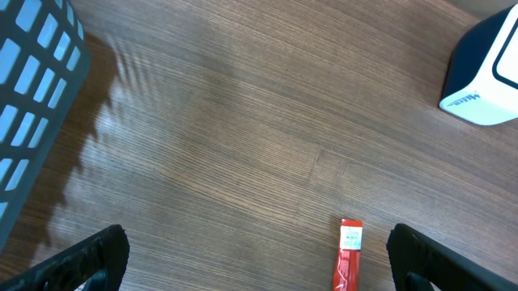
[request] what's the side-to-side gap from the fingers to the red stick packet at column 351, row 227
A) right 110 mm
B) left 110 mm
[reply] A
[request] Along the viewing direction, how far away is the red stick packet at column 351, row 227?
A) 310 mm
B) 529 mm
C) 1539 mm
D) 902 mm
[reply] A
